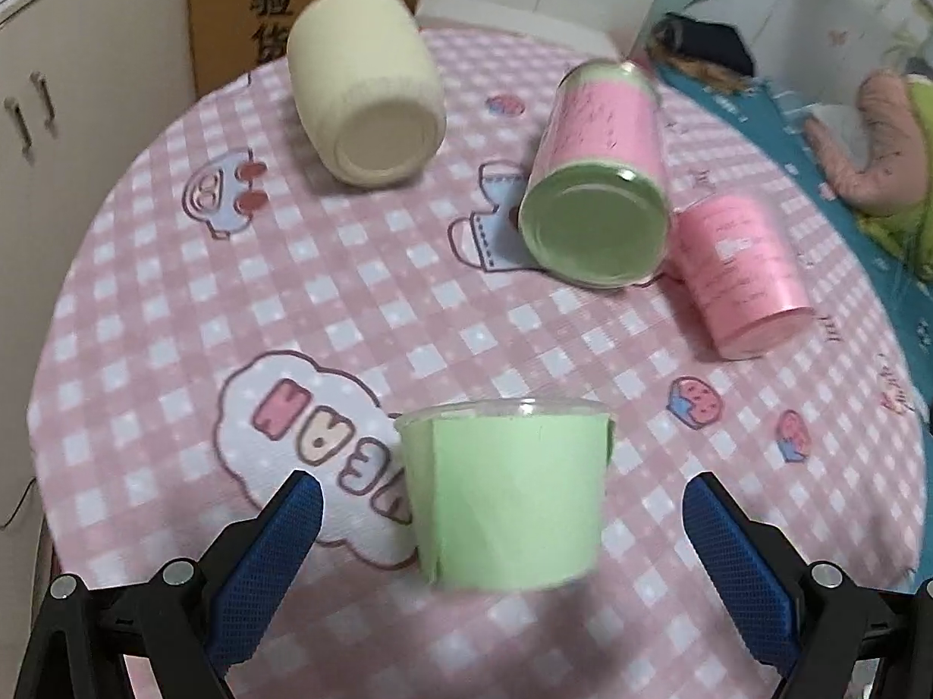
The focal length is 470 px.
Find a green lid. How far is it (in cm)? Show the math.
Pixel: (592, 222)
Endpoints: (520, 209), (666, 238)
Span in the image = √((666 − 520)² + (238 − 209)²) = 149 px
Physical span ≈ 6.3 cm
Depth = focal length × physical span / span in the image = 470 × 6.3 / 149 = 19.9 cm
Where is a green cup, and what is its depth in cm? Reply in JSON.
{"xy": [504, 479], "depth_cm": 10.5}
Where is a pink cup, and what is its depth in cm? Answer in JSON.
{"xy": [731, 253], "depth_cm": 19.3}
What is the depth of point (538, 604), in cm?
14.1
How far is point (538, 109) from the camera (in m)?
0.303
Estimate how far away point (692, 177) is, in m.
0.311
